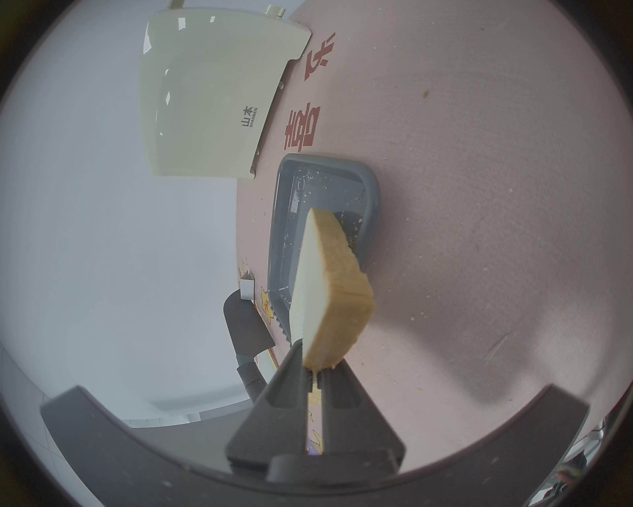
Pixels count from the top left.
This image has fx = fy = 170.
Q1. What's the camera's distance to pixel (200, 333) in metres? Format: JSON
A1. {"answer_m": 0.574}

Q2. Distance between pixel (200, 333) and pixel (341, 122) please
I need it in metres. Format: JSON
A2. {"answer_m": 0.797}

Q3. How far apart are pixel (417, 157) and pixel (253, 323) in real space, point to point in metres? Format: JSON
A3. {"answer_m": 0.307}

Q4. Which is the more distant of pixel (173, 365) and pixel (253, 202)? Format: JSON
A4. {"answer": "pixel (173, 365)"}

